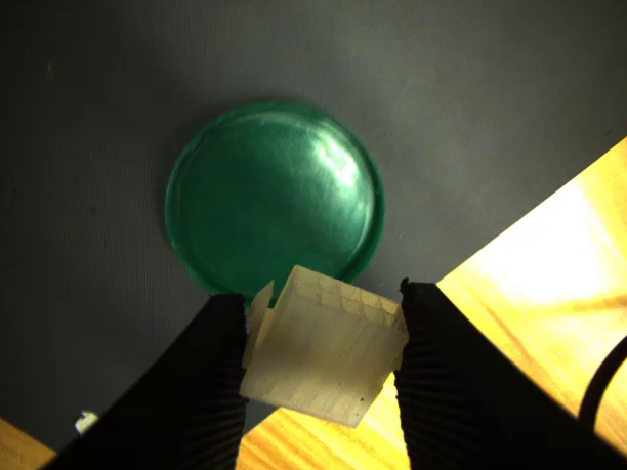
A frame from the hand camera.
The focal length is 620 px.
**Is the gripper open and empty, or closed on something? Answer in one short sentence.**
The gripper is closed on a pale, block-like object.

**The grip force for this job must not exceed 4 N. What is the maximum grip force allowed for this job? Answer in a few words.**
4 N

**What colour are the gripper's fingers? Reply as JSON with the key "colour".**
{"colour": "black"}

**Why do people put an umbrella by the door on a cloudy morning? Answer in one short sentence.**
They want to remember to take it in case it rains.

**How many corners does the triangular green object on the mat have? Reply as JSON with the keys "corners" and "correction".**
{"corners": 0, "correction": "The green object is round, not triangular."}

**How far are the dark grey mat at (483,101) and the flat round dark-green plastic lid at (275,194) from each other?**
~72 mm

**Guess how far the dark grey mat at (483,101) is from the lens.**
~198 mm

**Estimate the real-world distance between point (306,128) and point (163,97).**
~43 mm

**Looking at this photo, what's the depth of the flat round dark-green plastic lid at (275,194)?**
~197 mm

